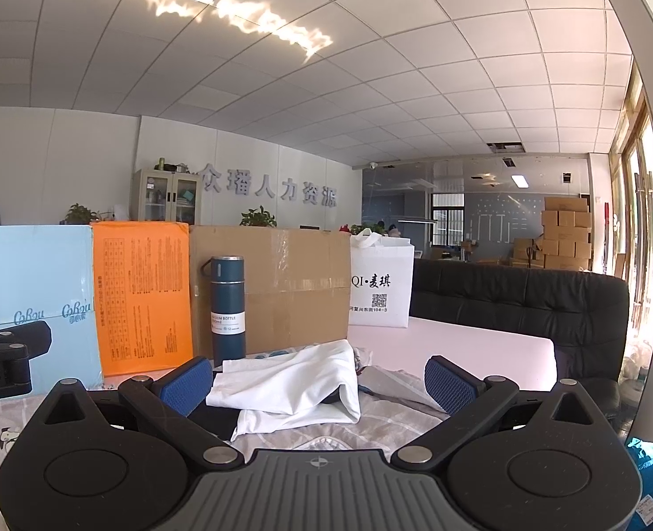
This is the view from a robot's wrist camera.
What's the depth to the white bag located at (383, 286)? Give it in feet. Number only. -> 3.2
Checking: how far is the patterned sheet located at (372, 432) from the black sofa located at (527, 308)? Give it in feet. Number only. -> 5.1
What's the depth of the black sofa located at (527, 308) in this frame? Give it in feet. Number only. -> 5.0
